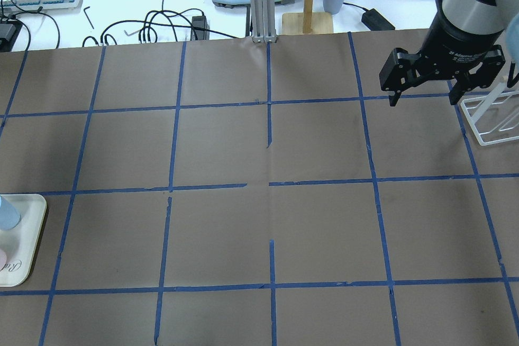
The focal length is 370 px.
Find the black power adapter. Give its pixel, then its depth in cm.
(371, 18), 116.2 cm
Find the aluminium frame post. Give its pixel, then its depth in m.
(263, 27), 1.019 m
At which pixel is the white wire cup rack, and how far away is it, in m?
(495, 118), 0.919 m
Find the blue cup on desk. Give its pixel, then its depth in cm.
(333, 7), 117.7 cm
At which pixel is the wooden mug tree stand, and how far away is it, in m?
(307, 22), 1.146 m
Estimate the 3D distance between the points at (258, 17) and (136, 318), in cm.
80.3
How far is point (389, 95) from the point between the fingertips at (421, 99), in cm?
6.0
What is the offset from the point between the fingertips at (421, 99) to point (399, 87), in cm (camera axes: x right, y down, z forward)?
-5.3, -0.6, -4.8
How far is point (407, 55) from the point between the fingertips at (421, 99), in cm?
11.3
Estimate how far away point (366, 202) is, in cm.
85.3
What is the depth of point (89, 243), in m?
0.85
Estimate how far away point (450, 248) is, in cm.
79.9
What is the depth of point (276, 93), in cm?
99.1
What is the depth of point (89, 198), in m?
0.90
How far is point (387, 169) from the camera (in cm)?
88.3
